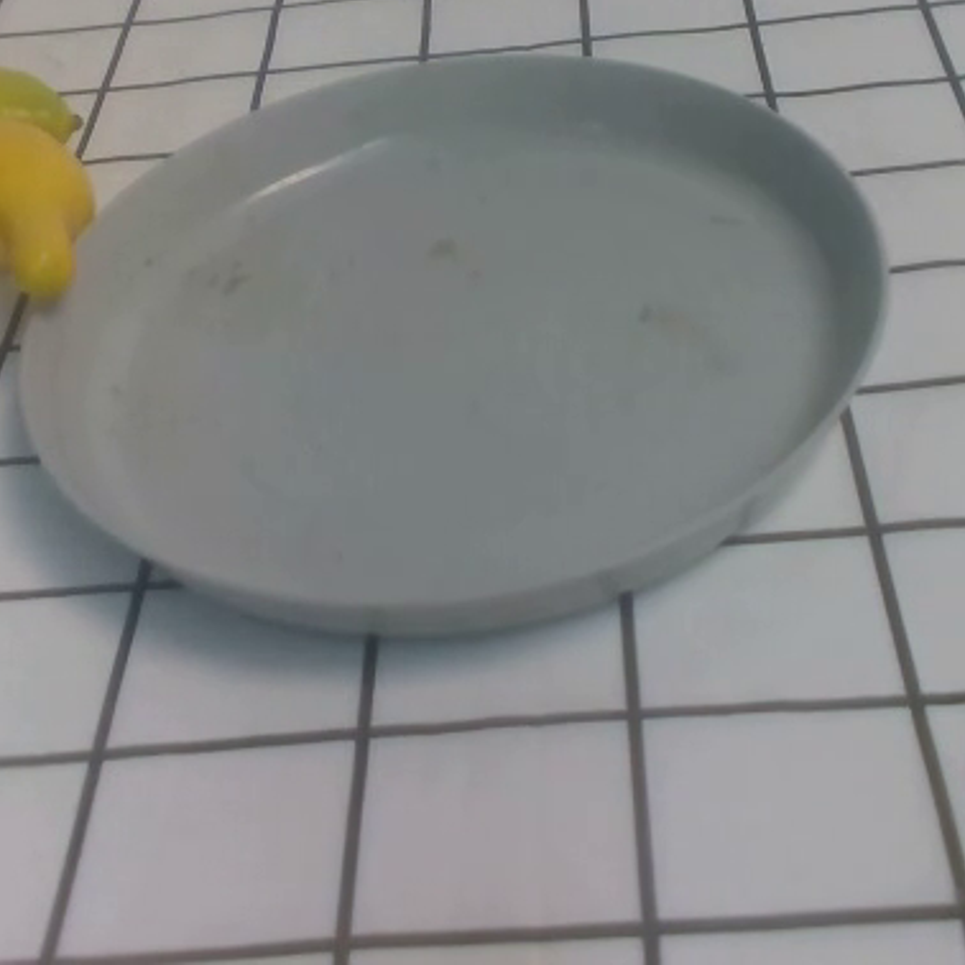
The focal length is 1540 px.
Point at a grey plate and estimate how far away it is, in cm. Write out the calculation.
Position in the image: (351, 585)
Opposite edges: (21, 395), (883, 300)
Apparent span = √((883 - 21)² + (395 - 300)²) = 867 px
Real span ≈ 18.6 cm
Depth = focal length · real span / apparent span = 1540 · 18.6 / 867 = 33.0 cm
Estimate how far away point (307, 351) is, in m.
0.361
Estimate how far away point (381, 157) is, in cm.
41.6
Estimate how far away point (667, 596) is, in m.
0.295
